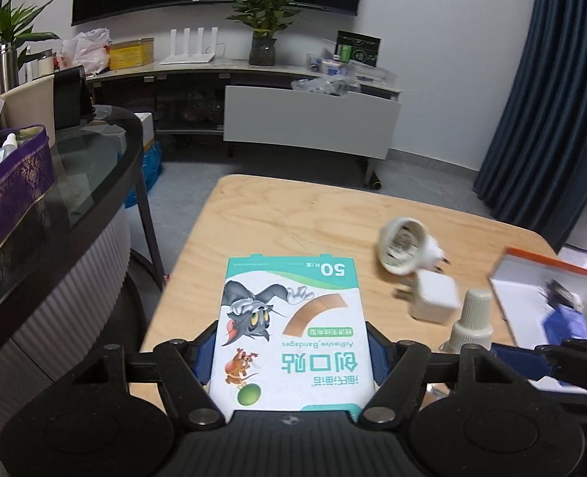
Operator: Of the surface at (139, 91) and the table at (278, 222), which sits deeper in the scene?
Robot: the surface at (139, 91)
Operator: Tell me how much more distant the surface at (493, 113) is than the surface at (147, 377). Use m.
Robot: 1.206 m
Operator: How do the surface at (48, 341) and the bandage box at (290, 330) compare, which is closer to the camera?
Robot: the bandage box at (290, 330)
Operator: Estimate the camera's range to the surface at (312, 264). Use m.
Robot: 0.154 m
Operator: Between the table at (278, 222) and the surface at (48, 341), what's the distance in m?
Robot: 0.298 m
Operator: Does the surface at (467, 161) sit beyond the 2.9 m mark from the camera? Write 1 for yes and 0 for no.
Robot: 0
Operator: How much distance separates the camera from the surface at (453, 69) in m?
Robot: 1.181 m
